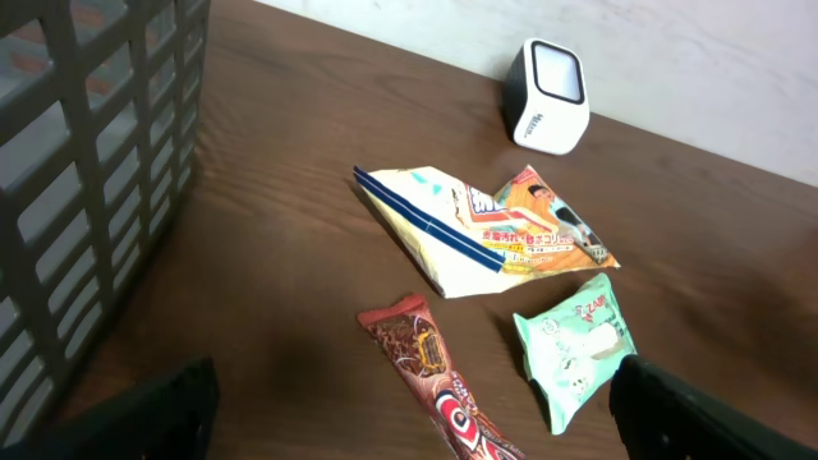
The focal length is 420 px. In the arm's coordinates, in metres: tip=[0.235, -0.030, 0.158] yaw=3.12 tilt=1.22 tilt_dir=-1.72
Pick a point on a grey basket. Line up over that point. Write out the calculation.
Grey basket: pixel (104, 56)
Where the gripper would land: below the image
Offset right in the image ≈ -0.098 m
Offset up in the image ≈ 0.078 m
Image right, in the arm's axes = (cos(yaw), sin(yaw)) = (cos(3.12), sin(3.12)) = (-1.000, 0.022)
Image up, in the arm's axes = (-sin(yaw), cos(yaw)) = (-0.022, -1.000)
Move = offset right × image right + offset up × image up = -0.098 × (-1.000, 0.022) + 0.078 × (-0.022, -1.000) = (0.096, -0.080) m
Goal = tip + move = (0.235, -0.030) + (0.096, -0.080) = (0.331, -0.110) m
Length of the move = √(0.096² + (-0.080)²) = 0.125 m
Lined up before the move (within 0.02 m)? 0.125 ≥ 0.02, so no
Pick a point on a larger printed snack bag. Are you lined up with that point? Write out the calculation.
Larger printed snack bag: pixel (487, 242)
Where the gripper would land: below the image
Offset right in the image ≈ 0.099 m
Offset up in the image ≈ 0.159 m
Image right, in the arm's axes = (cos(yaw), sin(yaw)) = (cos(3.12), sin(3.12)) = (-1.000, 0.022)
Image up, in the arm's axes = (-sin(yaw), cos(yaw)) = (-0.022, -1.000)
Move = offset right × image right + offset up × image up = 0.099 × (-1.000, 0.022) + 0.159 × (-0.022, -1.000) = (-0.102, -0.157) m
Goal = tip + move = (0.235, -0.030) + (-0.102, -0.157) = (0.133, -0.187) m
Length of the move = √((-0.102)² + (-0.157)²) = 0.187 m
Lined up (within 0.02 m)? 0.187 ≥ 0.02, so no
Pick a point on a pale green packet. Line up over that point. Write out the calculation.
Pale green packet: pixel (578, 343)
Where the gripper would land: below the image
Offset right in the image ≈ 0.175 m
Offset up in the image ≈ 0.103 m
Image right, in the arm's axes = (cos(yaw), sin(yaw)) = (cos(3.12), sin(3.12)) = (-1.000, 0.022)
Image up, in the arm's axes = (-sin(yaw), cos(yaw)) = (-0.022, -1.000)
Move = offset right × image right + offset up × image up = 0.175 × (-1.000, 0.022) + 0.103 × (-0.022, -1.000) = (-0.177, -0.099) m
Goal = tip + move = (0.235, -0.030) + (-0.177, -0.099) = (0.058, -0.129) m
Length of the move = √((-0.177)² + (-0.099)²) = 0.203 m
Lined up before the move (within 0.02 m)? 0.203 ≥ 0.02, so no
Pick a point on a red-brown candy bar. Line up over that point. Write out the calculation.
Red-brown candy bar: pixel (401, 326)
Where the gripper would land: below the image
Offset right in the image ≈ 0.046 m
Offset up in the image ≈ 0.098 m
Image right, in the arm's axes = (cos(yaw), sin(yaw)) = (cos(3.12), sin(3.12)) = (-1.000, 0.022)
Image up, in the arm's axes = (-sin(yaw), cos(yaw)) = (-0.022, -1.000)
Move = offset right × image right + offset up × image up = 0.046 × (-1.000, 0.022) + 0.098 × (-0.022, -1.000) = (-0.048, -0.097) m
Goal = tip + move = (0.235, -0.030) + (-0.048, -0.097) = (0.187, -0.127) m
Length of the move = √((-0.048)² + (-0.097)²) = 0.108 m
Lined up before the move (within 0.02 m)? 0.108 ≥ 0.02, so no
